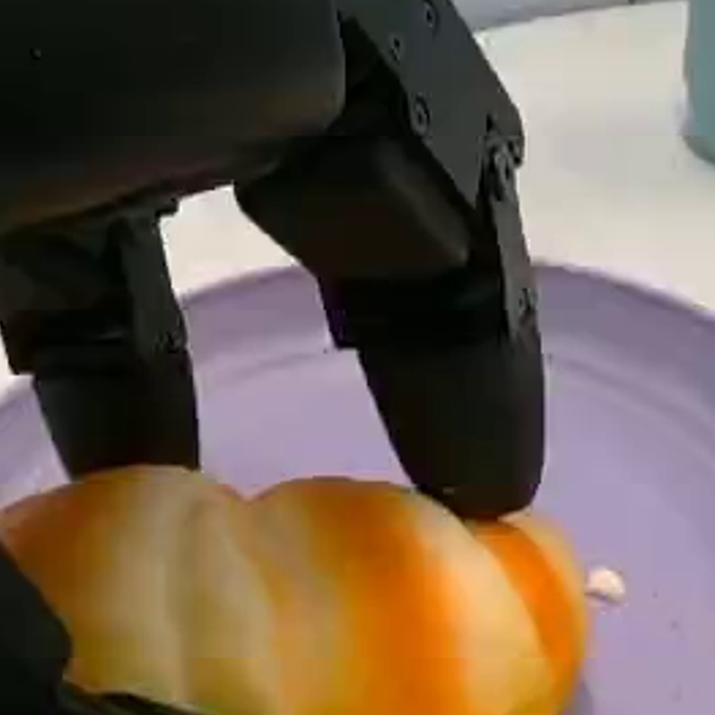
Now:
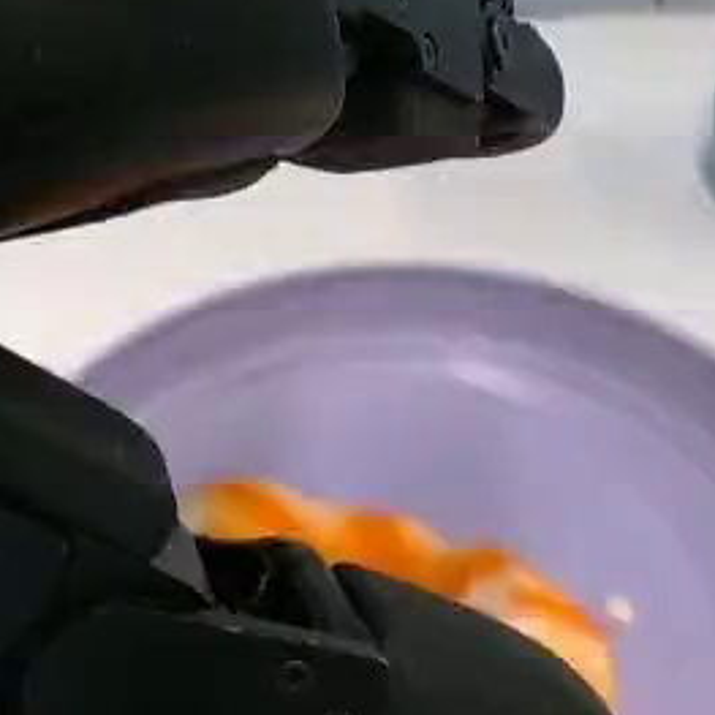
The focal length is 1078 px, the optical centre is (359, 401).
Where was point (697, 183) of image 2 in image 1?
[679, 150]
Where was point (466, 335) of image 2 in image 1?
hidden
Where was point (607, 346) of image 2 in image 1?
[578, 293]
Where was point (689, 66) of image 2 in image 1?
[657, 53]
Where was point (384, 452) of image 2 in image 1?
[352, 426]
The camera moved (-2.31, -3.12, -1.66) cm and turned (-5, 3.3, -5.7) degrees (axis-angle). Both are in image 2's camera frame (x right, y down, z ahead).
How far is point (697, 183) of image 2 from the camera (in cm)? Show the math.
In image 1: (679, 150)
Lens distortion: small
Without the rotation = (679, 150) rotated by (5, -3.3, 5.7) degrees = (647, 84)
Parallax in y = 84 - 183 = -99 px
Pixels from centre = 84 - 401 = -317 px
Depth = (focal length * move down - pixels from centre * move ahead) / parallax = (1078 * (-3.12) - (-317) * (-1.66)) / (-99) = (-3363.36 - 526.22) / (-99) = -3889.58 / (-99) = 39.3 cm
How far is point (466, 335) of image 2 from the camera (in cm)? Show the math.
In image 1: hidden, so can't triangulate
Depth by eye ~ 30.1 cm
